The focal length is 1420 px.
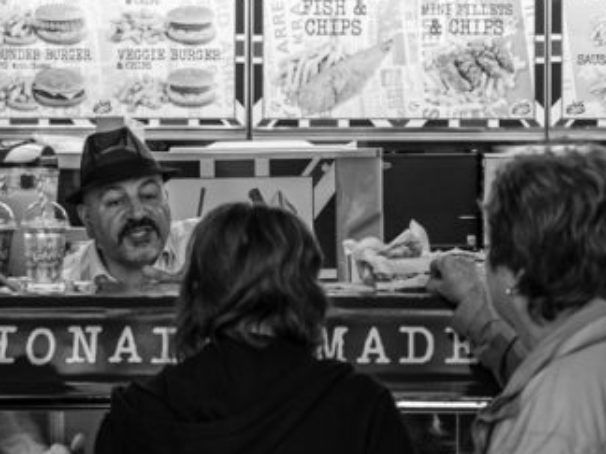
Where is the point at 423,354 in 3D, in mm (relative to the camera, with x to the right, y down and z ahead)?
(347, 366, 4089)

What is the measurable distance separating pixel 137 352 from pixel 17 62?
4.04 meters

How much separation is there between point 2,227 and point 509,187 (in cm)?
269

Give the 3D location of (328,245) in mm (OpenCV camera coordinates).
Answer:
(114, 83, 6373)

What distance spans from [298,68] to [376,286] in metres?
3.47

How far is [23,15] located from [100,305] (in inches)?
158

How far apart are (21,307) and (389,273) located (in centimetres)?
127

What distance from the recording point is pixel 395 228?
24.7 feet

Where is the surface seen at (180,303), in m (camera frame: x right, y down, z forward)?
(-0.24, 0.15, 2.89)

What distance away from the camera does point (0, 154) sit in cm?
549

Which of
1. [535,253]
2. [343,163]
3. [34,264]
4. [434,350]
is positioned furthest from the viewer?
[343,163]

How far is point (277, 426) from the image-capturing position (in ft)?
8.73

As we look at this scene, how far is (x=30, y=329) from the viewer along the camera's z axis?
13.8 feet

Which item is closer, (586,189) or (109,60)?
(586,189)

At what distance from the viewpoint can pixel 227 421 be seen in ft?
8.80

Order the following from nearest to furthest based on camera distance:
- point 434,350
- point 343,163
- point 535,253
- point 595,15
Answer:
point 535,253, point 434,350, point 343,163, point 595,15

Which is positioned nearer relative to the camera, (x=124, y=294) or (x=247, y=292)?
(x=247, y=292)

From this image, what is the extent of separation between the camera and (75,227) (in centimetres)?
754

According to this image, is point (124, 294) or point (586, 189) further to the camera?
point (124, 294)

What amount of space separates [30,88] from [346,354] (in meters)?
4.21

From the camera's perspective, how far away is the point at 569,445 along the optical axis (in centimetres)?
256

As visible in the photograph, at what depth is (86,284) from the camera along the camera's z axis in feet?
15.8

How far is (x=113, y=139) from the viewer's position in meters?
5.27
